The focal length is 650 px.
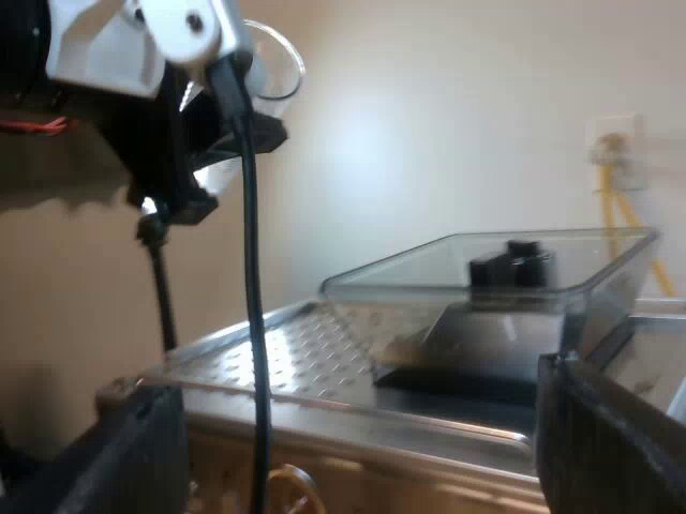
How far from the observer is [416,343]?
0.316m

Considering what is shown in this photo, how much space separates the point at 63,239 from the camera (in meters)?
1.931

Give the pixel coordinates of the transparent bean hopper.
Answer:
(493, 280)

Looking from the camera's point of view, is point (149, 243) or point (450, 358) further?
point (149, 243)

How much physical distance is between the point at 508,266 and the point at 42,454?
2445mm

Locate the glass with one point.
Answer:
[268, 75]

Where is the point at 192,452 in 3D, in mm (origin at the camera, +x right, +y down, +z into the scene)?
(-84, 96, 346)

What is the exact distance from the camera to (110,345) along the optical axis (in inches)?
76.38

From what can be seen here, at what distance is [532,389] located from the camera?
0.291 m

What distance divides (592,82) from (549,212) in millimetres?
211

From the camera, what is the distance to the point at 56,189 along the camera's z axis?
189.2 centimetres

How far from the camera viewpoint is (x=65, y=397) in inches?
86.02

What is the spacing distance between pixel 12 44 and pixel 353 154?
1.045 m

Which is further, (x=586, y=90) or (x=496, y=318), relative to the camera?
(x=586, y=90)

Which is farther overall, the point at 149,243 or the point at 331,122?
the point at 331,122

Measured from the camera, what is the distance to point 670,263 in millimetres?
1007

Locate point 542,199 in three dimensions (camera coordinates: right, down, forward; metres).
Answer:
(0.316, -0.116, 1.092)

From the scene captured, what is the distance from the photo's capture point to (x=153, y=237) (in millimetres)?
1116

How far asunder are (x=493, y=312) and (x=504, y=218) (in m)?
0.881
